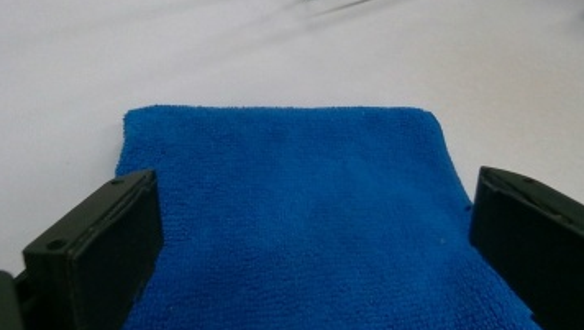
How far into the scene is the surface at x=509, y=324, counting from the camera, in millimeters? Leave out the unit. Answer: 115
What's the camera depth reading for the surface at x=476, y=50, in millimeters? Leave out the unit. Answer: 283
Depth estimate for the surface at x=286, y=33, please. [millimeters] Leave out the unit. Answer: 247
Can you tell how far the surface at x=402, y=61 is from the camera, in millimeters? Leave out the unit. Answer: 253
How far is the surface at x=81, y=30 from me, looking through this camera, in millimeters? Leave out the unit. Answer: 208
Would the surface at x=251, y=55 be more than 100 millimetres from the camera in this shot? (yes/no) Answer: Yes
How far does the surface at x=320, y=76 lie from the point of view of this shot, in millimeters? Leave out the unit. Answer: 224
